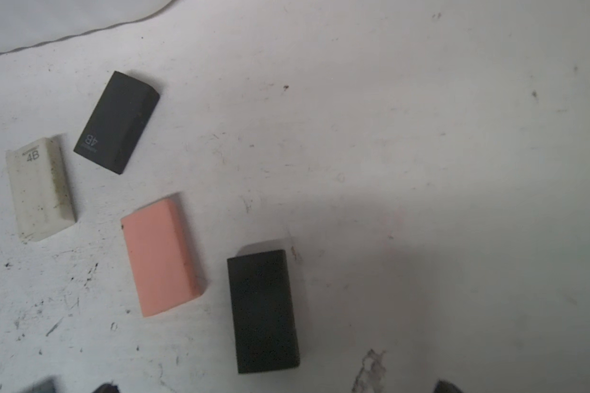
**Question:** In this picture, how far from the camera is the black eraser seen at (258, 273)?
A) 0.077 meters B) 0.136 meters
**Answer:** B

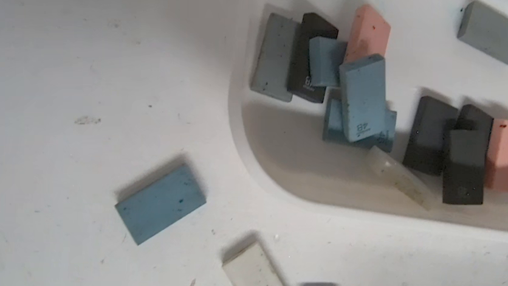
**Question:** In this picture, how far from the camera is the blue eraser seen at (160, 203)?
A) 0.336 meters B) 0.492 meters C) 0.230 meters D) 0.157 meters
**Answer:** C

